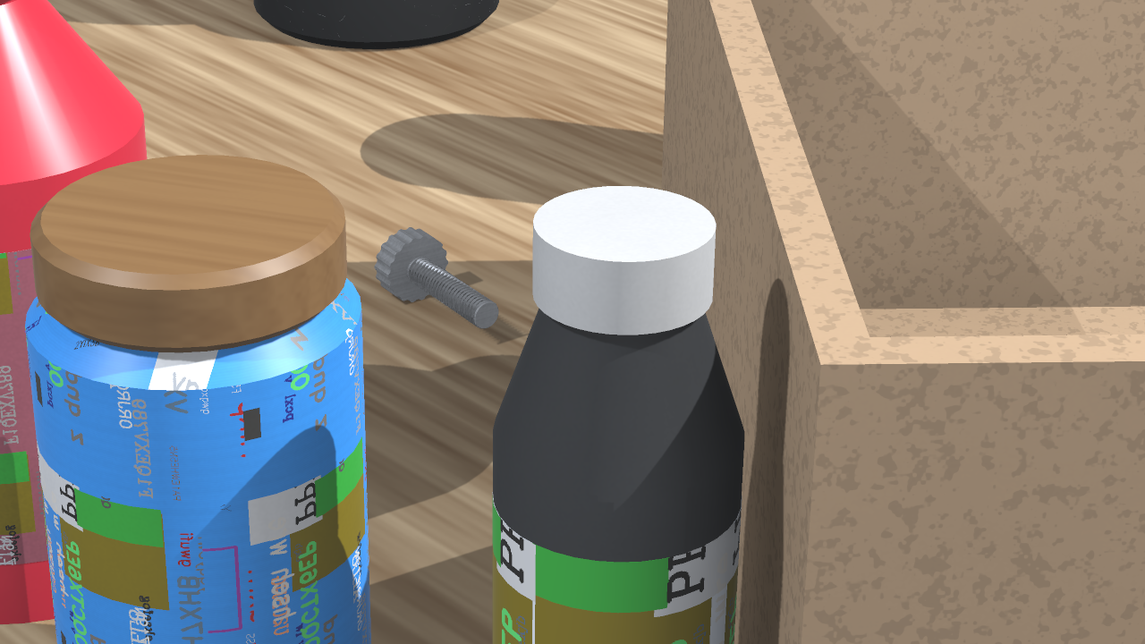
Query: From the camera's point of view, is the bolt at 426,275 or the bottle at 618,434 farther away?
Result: bolt
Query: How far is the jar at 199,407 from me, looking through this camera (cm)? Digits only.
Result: 41.0
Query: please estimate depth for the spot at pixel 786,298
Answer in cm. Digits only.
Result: 39.9
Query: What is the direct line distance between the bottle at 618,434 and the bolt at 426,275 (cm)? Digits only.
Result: 25.8
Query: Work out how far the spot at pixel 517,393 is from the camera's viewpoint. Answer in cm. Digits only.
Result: 39.7
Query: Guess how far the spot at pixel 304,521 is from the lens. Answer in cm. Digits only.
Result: 43.0
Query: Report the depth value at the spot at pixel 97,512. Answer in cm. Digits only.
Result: 42.3
